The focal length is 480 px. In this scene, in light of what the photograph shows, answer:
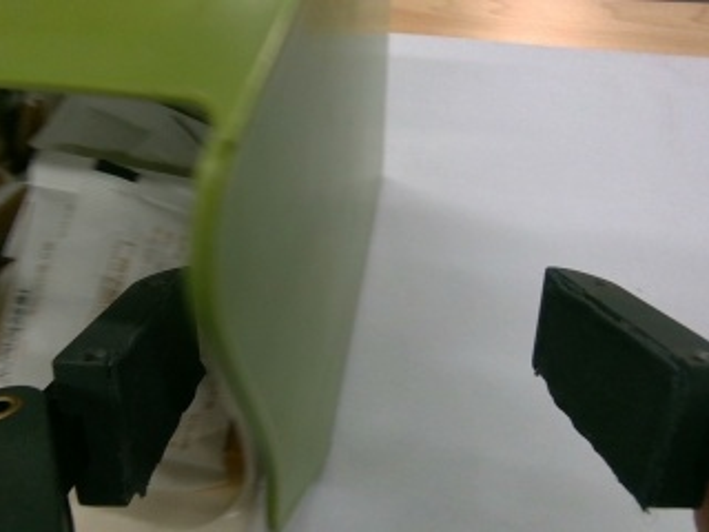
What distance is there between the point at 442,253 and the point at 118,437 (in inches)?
5.74

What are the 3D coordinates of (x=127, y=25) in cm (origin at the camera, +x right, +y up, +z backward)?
(-2.6, 2.8, -5.4)

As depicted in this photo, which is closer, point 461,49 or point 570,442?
point 570,442

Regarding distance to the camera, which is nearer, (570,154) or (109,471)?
(109,471)

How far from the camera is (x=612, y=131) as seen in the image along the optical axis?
0.224 meters

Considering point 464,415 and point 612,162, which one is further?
point 612,162

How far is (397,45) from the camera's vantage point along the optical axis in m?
0.268

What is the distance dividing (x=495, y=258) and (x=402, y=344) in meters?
0.052

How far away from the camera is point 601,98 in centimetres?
23.7

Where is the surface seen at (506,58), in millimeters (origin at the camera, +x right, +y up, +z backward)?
(80, 109, -258)

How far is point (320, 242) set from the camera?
92 millimetres

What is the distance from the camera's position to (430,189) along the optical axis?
0.209 m

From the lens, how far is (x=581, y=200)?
203mm

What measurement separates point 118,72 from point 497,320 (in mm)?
152

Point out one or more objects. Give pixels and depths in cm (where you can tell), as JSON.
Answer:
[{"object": "packets", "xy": [83, 233]}, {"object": "green side wall", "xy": [289, 222], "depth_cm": 6.7}]

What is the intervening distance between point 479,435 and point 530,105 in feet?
0.531

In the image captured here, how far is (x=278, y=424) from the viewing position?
0.071 m

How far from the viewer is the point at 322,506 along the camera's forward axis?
0.466 ft
